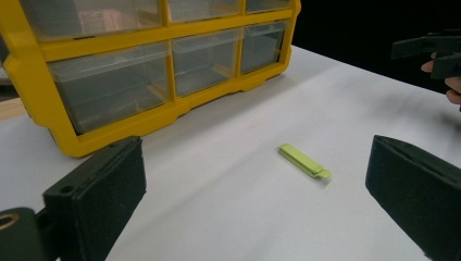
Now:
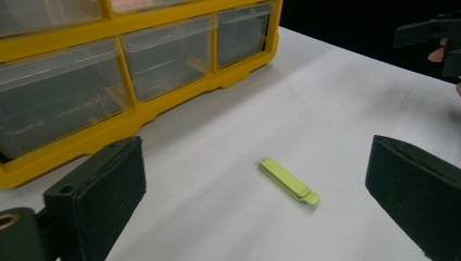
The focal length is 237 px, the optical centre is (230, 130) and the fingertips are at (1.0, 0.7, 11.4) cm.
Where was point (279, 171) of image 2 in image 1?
[296, 154]
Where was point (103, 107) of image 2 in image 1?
[147, 100]
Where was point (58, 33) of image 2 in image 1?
[130, 34]
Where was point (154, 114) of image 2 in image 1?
[188, 108]
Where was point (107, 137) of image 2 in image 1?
[151, 123]
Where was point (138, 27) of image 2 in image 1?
[185, 34]
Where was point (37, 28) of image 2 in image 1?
[114, 31]
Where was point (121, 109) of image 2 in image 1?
[162, 101]
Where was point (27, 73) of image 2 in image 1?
[105, 64]
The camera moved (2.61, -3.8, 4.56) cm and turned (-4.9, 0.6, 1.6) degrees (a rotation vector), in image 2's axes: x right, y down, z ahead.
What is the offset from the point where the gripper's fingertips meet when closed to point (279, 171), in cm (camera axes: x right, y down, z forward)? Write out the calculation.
Same point in image 1: (296, 154)
Lens distortion: small
With the camera's turn undone = (296, 154) rotated by (4.9, -0.6, -1.6) degrees = (293, 132)
Parallax in y = 132 - 171 = -39 px
Pixels from centre = 132 - 130 = 2 px
Depth = (focal length * move down - pixels from centre * move ahead) / parallax = (237 * (-3.8) - 2 * 4.56) / (-39) = (-900.6 - 9.12) / (-39) = -909.72 / (-39) = 23.3 cm
Right of the camera = (x - centre x) * depth / focal length = (279 - 230) * 23.3 / 237 = 4.8 cm
Down from the camera = (y - centre y) * depth / focal length = (171 - 130) * 23.3 / 237 = 4.0 cm
Offset = (right, down, depth) - fingertips = (4.8, 4.0, 23.3) - (1.0, 0.7, 11.4) = (3.8, 3.3, 11.9) cm
Between the fingers? no
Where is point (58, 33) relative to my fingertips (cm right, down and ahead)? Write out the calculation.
Same point in image 1: (130, 34)
Lens distortion: small
With the camera's turn undone = (130, 34) rotated by (4.9, -0.6, -1.6) degrees = (120, 12)
Parallax in x = 120 - 58 = 62 px
Pixels from centre = 120 - 230 = -110 px
Depth = (focal length * move right - pixels from centre * move ahead) / parallax = (237 * 2.61 - (-110) * 4.56) / 62 = (618.57 - (-501.6)) / 62 = 1120.17 / 62 = 18.1 cm
Right of the camera: about -13.4 cm
Down from the camera: about -7.5 cm
Offset = (right, down, depth) - fingertips = (-13.4, -7.5, 18.1) - (1.0, 0.7, 11.4) = (-14.4, -8.2, 6.7) cm
Between the fingers? no
